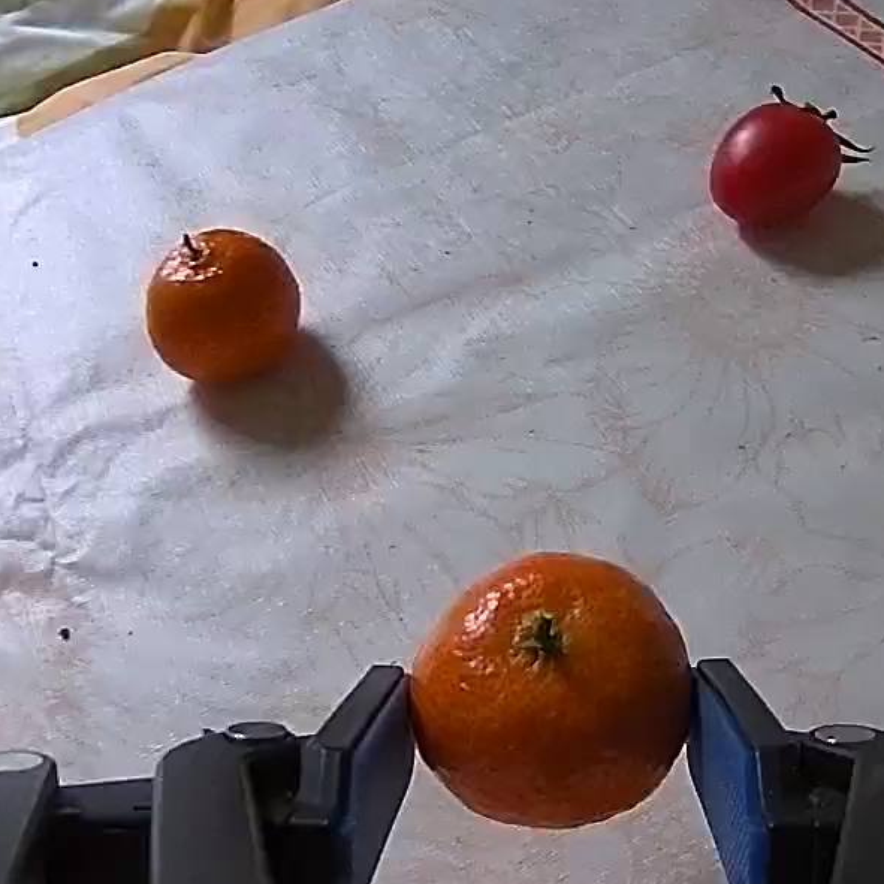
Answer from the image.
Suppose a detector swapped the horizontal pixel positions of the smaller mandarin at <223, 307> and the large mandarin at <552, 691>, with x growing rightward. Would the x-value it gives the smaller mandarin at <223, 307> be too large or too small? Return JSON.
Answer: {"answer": "too large"}
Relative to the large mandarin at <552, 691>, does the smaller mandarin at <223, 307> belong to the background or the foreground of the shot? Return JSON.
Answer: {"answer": "the background"}
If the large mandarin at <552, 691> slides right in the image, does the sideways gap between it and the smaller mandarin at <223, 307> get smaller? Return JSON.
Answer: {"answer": "no"}
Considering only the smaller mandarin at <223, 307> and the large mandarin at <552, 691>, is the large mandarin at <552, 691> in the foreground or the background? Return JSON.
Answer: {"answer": "the foreground"}
